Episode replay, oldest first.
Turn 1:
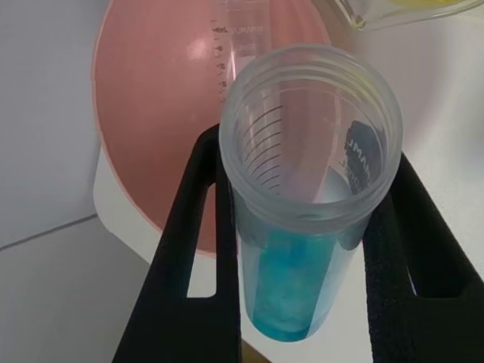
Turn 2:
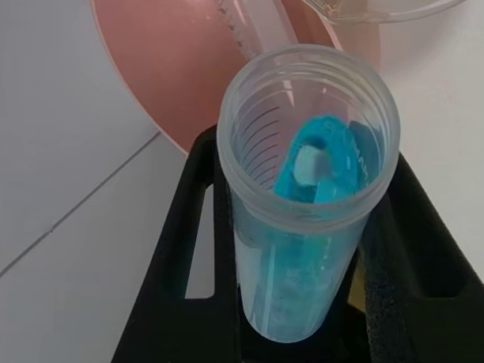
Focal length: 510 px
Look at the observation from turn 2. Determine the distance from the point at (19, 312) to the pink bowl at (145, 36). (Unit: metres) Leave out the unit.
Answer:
0.247
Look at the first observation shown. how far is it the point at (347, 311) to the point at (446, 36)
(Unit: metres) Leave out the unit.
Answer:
0.170
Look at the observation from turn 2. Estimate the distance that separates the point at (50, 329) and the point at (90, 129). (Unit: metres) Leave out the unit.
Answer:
0.181
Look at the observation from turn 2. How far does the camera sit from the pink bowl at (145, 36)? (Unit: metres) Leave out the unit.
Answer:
0.279
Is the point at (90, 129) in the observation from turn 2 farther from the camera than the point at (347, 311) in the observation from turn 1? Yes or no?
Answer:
yes
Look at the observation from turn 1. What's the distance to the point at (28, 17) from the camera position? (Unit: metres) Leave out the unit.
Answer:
0.300
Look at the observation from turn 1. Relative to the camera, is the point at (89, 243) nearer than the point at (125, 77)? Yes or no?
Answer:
no
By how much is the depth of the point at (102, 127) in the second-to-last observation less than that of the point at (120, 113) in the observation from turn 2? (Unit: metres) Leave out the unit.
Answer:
0.121
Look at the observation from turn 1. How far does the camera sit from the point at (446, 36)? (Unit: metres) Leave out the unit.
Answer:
0.241
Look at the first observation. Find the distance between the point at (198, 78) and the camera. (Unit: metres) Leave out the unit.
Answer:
0.301
